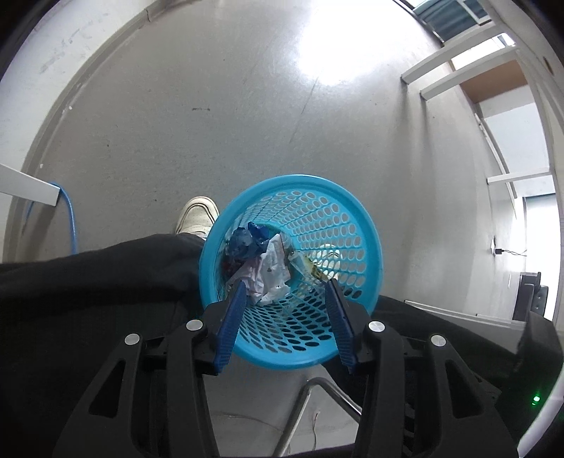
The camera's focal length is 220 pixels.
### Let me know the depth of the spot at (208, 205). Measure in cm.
41.9 cm

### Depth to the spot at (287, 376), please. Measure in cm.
51.2 cm

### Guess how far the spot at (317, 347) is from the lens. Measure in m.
0.292 m

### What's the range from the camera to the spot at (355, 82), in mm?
645 mm

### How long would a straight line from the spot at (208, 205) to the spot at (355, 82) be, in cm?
70.4 cm

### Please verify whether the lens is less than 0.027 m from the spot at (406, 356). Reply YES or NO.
NO

